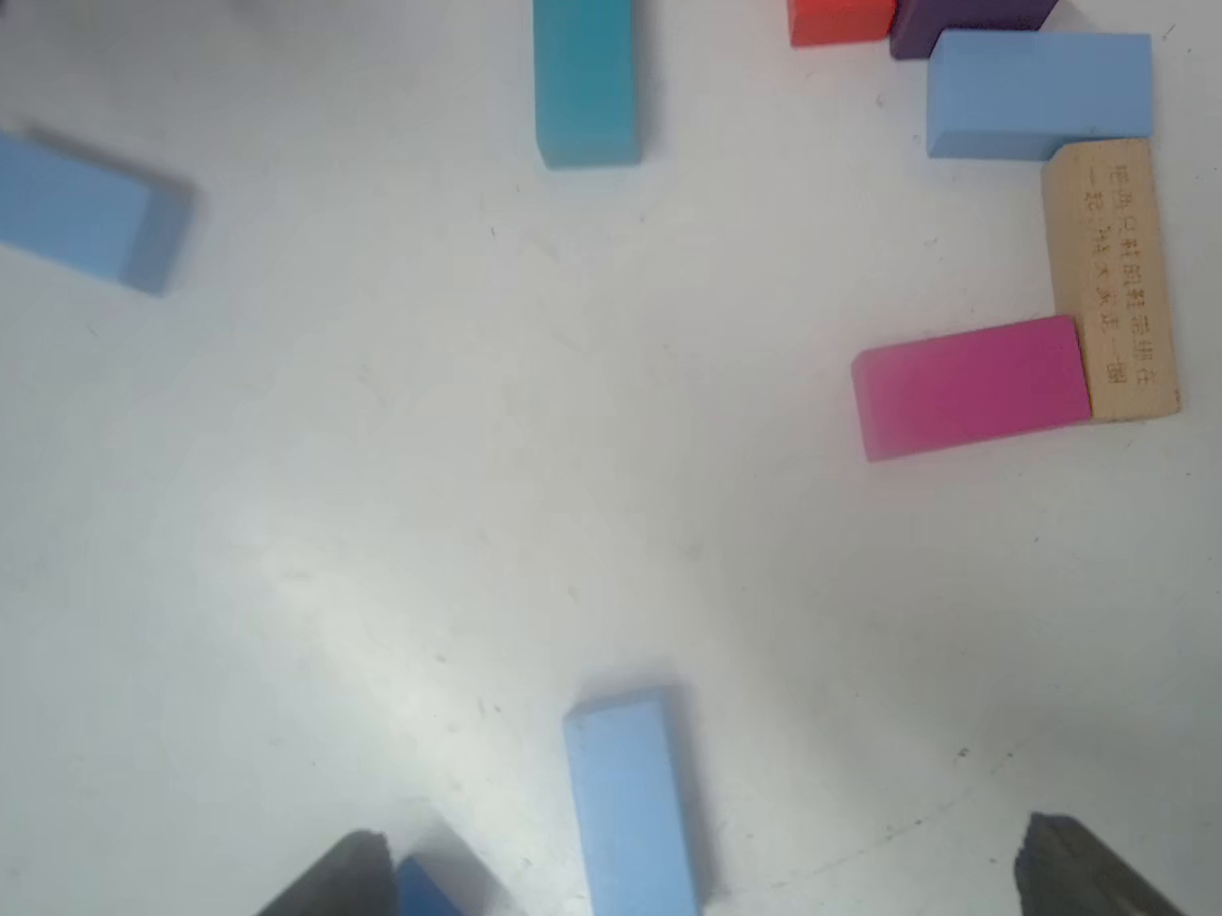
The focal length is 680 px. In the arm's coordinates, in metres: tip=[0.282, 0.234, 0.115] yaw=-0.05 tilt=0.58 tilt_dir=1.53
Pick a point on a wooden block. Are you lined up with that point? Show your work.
Wooden block: at (1099, 179)
Spot straight below the gripper: (647, 698)
Gap right in the picture ~ 0.121 m
Gap up in the picture ~ 0.130 m
Picture right, in the arm's axes = (cos(yaw), sin(yaw)) = (cos(-0.05), sin(-0.05)) = (0.999, -0.050)
Picture up, in the arm's axes = (-sin(yaw), cos(yaw)) = (0.050, 0.999)
Move = gap right * picture right + gap up * picture up = 0.121 * (0.999, -0.050) + 0.130 * (0.050, 0.999) = (0.127, 0.124) m
Goal = tip + move = (0.282, 0.234) + (0.127, 0.124) = (0.409, 0.358) m
Length of the move = sqrt(0.127**2 + 0.124**2) = 0.177 m
Lined up (within 0.02 m)? 0.177 >= 0.02, so no
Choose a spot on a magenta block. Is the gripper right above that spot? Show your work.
Magenta block: at (991, 383)
Spot straight below the gripper: (647, 698)
Gap right in the picture ~ 0.089 m
Gap up in the picture ~ 0.078 m
Picture right, in the arm's axes = (cos(yaw), sin(yaw)) = (cos(-0.05), sin(-0.05)) = (0.999, -0.050)
Picture up, in the arm's axes = (-sin(yaw), cos(yaw)) = (0.050, 0.999)
Move = gap right * picture right + gap up * picture up = 0.089 * (0.999, -0.050) + 0.078 * (0.050, 0.999) = (0.093, 0.073) m
Goal = tip + move = (0.282, 0.234) + (0.093, 0.073) = (0.375, 0.307) m
Length of the move = sqrt(0.093**2 + 0.073**2) = 0.118 m
Lined up (within 0.02 m)? 0.118 >= 0.02, so no
